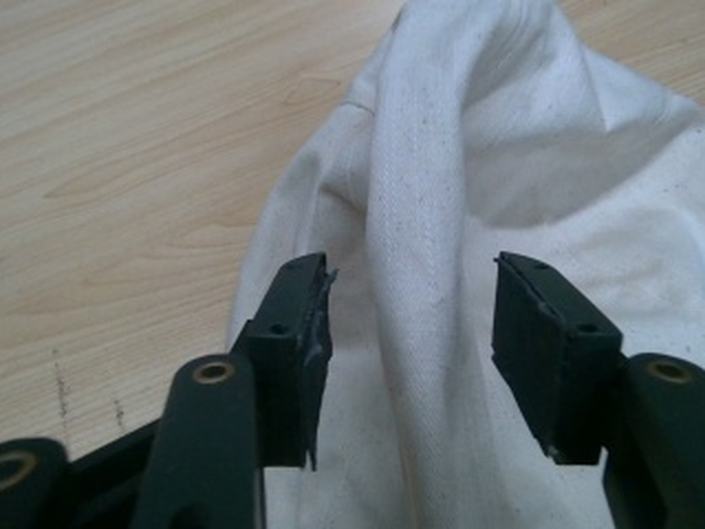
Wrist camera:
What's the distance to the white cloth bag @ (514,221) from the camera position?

18.9 centimeters

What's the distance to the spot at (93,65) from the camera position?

27.3 centimeters

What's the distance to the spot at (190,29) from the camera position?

27.9 centimeters

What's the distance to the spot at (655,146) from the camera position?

19.3 centimeters

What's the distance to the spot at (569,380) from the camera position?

7.3 centimeters

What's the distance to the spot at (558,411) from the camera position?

7.5 centimeters

